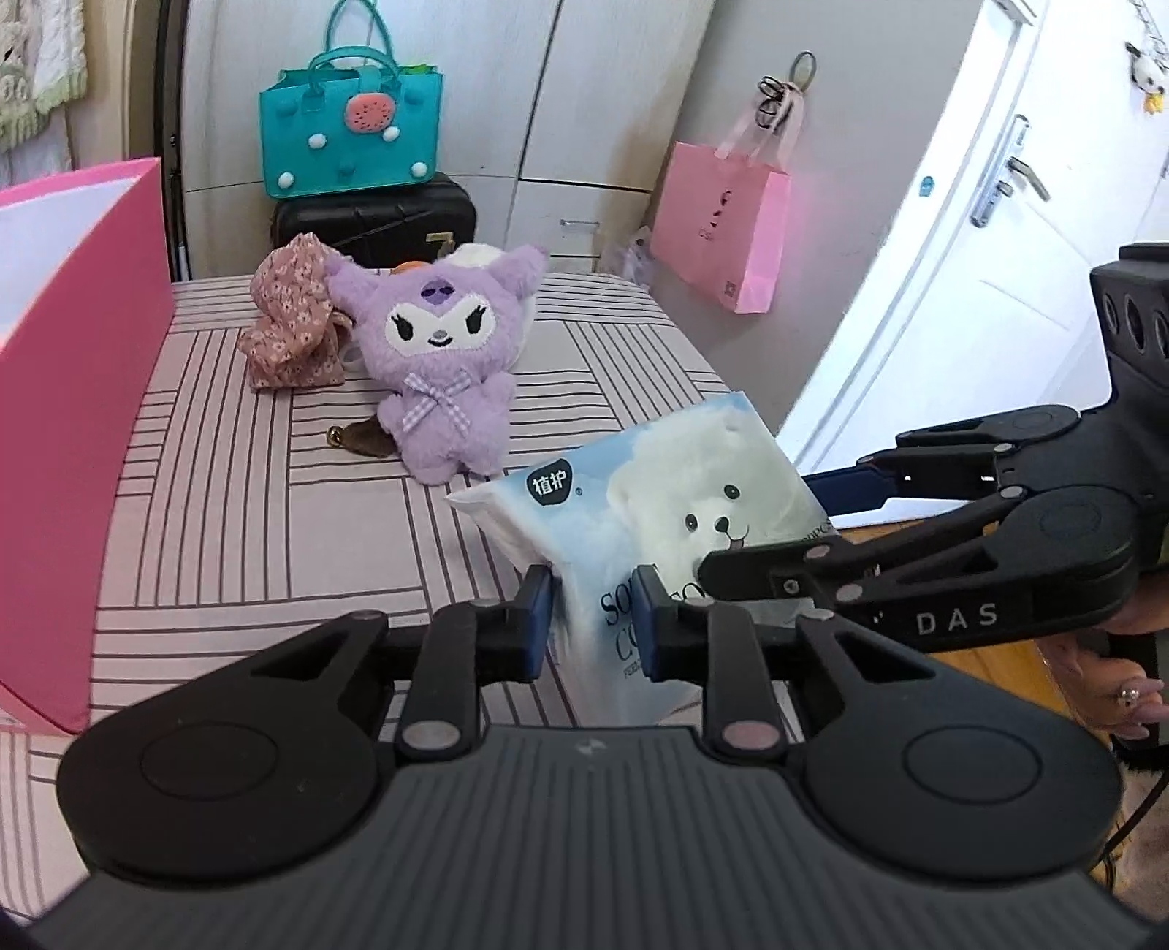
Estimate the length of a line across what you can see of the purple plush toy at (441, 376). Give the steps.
Real size ≈ 10.2 cm
Endpoints: (436, 263), (447, 481)
Apparent size = √((447 − 436)² + (481 − 263)²) = 218 px
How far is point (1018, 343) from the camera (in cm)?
92.1
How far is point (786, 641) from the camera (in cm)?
9.3
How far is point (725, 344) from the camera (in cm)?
104.1
